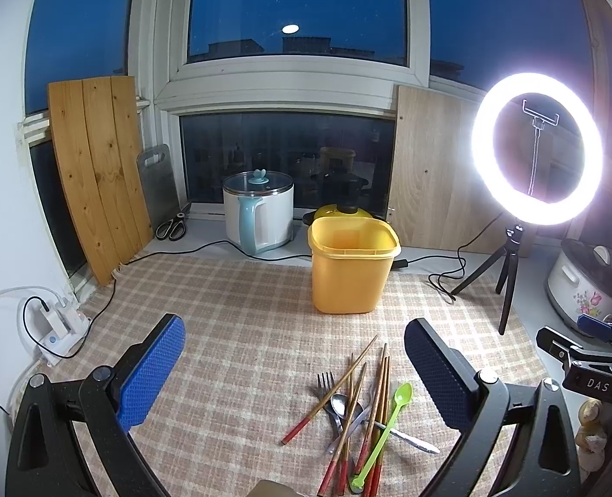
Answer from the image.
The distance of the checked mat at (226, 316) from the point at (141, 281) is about 228 mm.
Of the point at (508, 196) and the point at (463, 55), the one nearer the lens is the point at (508, 196).
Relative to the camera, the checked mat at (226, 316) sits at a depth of 442 mm.
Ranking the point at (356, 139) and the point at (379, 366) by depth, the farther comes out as the point at (356, 139).
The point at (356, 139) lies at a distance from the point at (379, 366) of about 568 mm.
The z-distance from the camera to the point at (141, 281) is 495 mm.
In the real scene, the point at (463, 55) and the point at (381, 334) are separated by 750 mm, point to point.
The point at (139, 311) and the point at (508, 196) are 710 mm apart.
